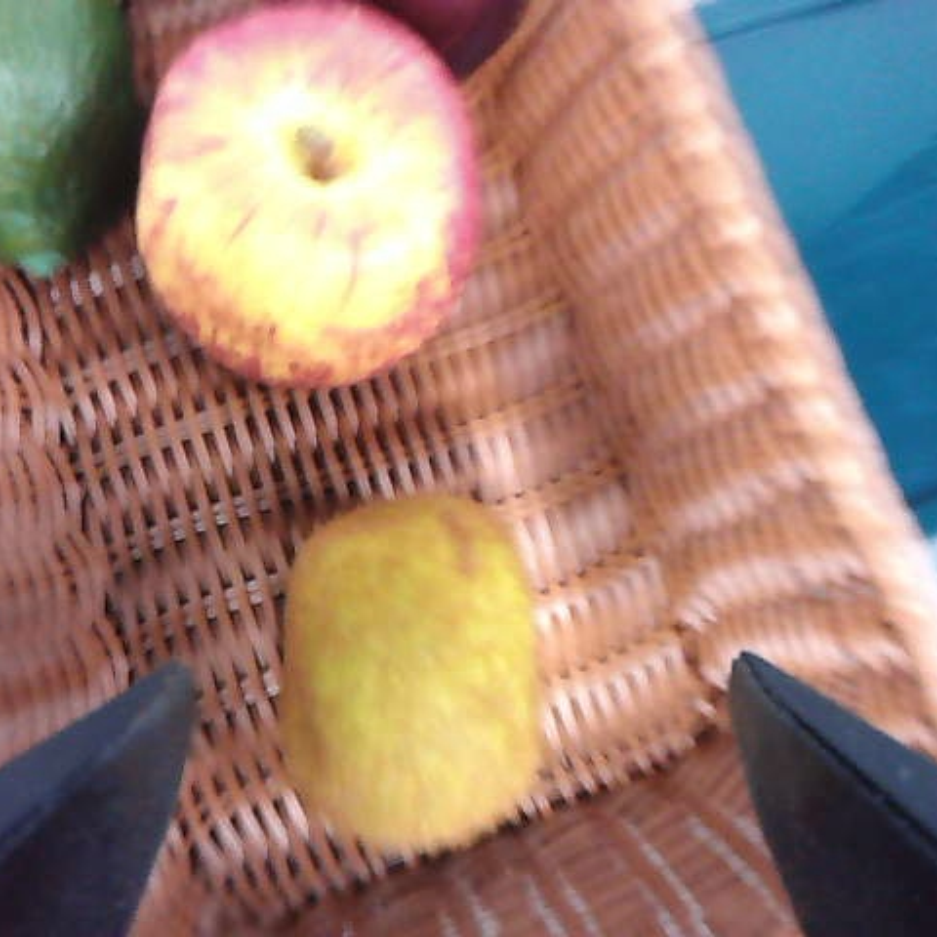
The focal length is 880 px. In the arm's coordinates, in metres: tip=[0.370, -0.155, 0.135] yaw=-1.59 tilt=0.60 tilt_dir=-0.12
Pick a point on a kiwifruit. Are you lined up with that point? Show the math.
Kiwifruit: at (408, 662)
Spot straight below the gripper: (455, 683)
Error right in the picture ≈ -0.008 m
Error up in the picture ≈ 0.004 m
Picture right, in the arm's axes = (cos(yaw), sin(yaw)) = (cos(-1.59), sin(-1.59)) = (-0.019, -1.000)
Picture up, in the arm's axes = (-sin(yaw), cos(yaw)) = (1.000, -0.019)
Move = error right · picture right + error up · picture up = -0.008 · (-0.019, -1.000) + 0.004 · (1.000, -0.019) = (0.004, 0.008) m
Target = tip + move = (0.370, -0.155) + (0.004, 0.008) = (0.374, -0.147) m
Distance to move = √(0.004² + 0.008²) = 0.009 m
Lined up (within 0.02 m)? 0.009 < 0.02, so yes
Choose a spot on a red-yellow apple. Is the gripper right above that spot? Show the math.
Red-yellow apple: at (311, 184)
Spot straight below the gripper: (455, 683)
Error right in the picture ≈ -0.028 m
Error up in the picture ≈ 0.089 m
Picture right, in the arm's axes = (cos(yaw), sin(yaw)) = (cos(-1.59), sin(-1.59)) = (-0.019, -1.000)
Picture up, in the arm's axes = (-sin(yaw), cos(yaw)) = (1.000, -0.019)
Move = error right · picture right + error up · picture up = -0.028 · (-0.019, -1.000) + 0.089 · (1.000, -0.019) = (0.090, 0.026) m
Target = tip + move = (0.370, -0.155) + (0.090, 0.026) = (0.460, -0.129) m
Distance to move = √(0.090² + 0.026²) = 0.094 m
Lined up (within 0.02 m)? 0.094 ≥ 0.02, so no
